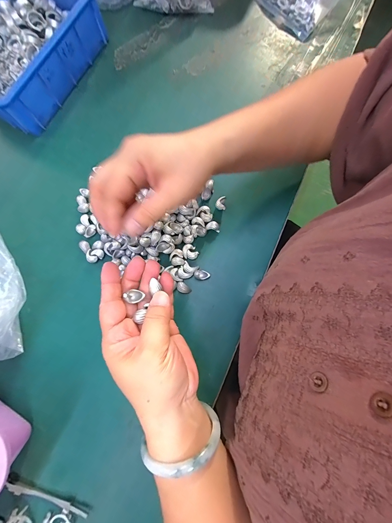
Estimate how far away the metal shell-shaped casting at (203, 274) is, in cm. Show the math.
Edges: (193, 274), (210, 274)
Physical size ~ 2.2 cm
Apparent size = 210 - 193 = 17 px
Focal length ~ 240 px
Distance = focal length * physical size / apparent size = 240 * 2.2 / 17 = 31.1 cm
